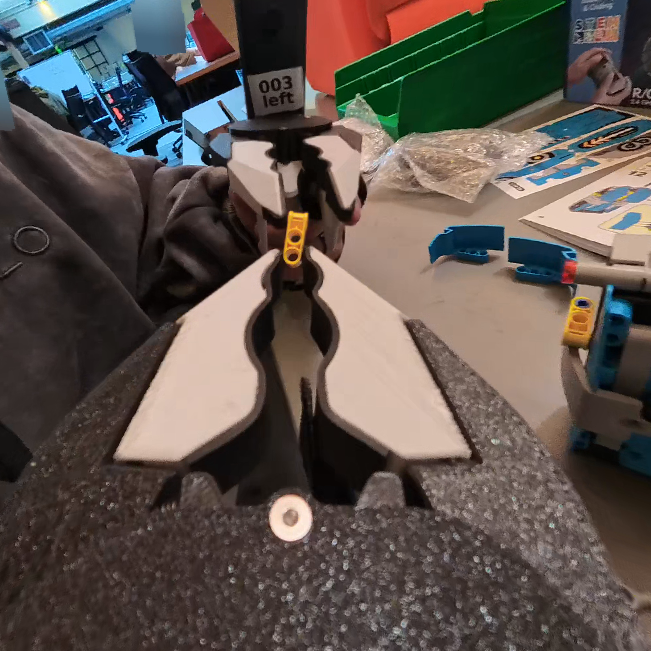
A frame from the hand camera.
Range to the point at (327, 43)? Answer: Estimated at 65.1 centimetres.
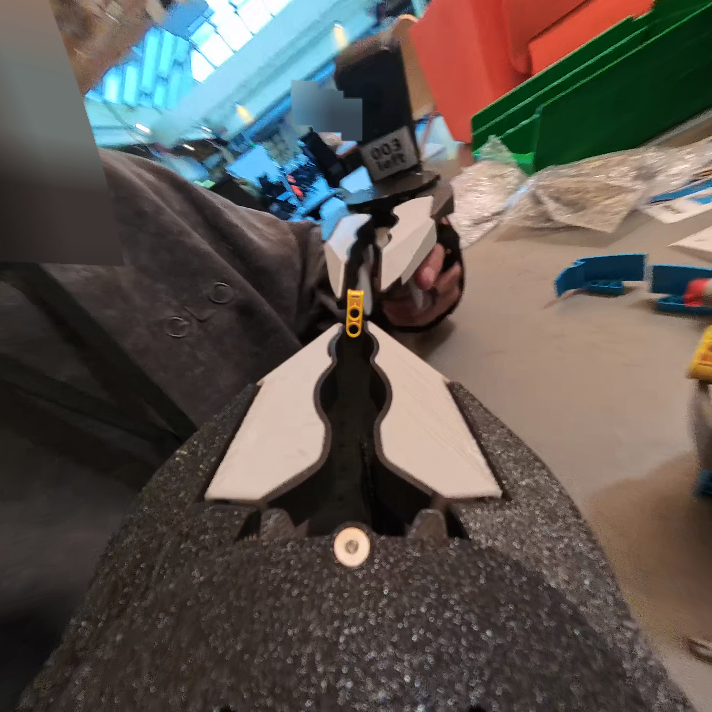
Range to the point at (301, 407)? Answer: Estimated at 8.6 centimetres.
